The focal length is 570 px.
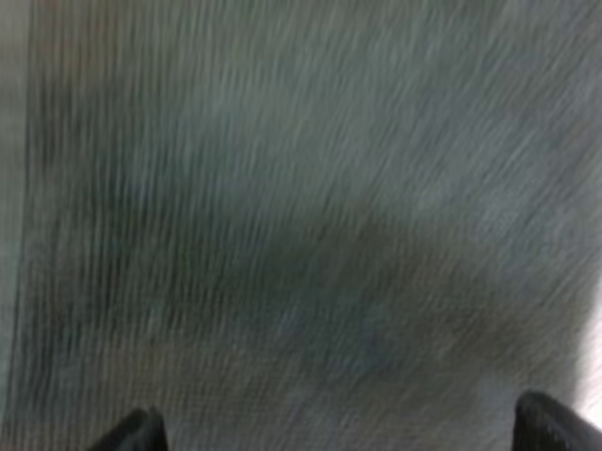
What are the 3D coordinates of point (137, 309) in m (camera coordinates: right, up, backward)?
(-0.047, -0.020, -0.154)

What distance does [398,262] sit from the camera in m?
0.15

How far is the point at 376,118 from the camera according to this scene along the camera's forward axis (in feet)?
0.48

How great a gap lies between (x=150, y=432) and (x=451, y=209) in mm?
97

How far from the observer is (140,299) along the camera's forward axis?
0.502 feet

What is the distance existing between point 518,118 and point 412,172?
3.0 centimetres

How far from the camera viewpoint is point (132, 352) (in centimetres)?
15.6

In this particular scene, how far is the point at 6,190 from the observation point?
149mm

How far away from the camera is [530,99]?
0.483 feet

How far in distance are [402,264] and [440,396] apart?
0.131ft

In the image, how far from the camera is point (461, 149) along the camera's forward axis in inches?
5.85

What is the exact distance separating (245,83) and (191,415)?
0.299 ft

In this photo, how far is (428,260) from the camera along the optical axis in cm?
15.4

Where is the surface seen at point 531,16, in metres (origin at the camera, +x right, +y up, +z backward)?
(0.054, 0.055, -0.144)

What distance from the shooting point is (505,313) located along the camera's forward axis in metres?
0.16

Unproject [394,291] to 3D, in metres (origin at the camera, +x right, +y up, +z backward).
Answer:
(0.022, -0.015, -0.155)

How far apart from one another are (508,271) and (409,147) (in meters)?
0.04

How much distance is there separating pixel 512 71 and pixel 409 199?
0.134 feet
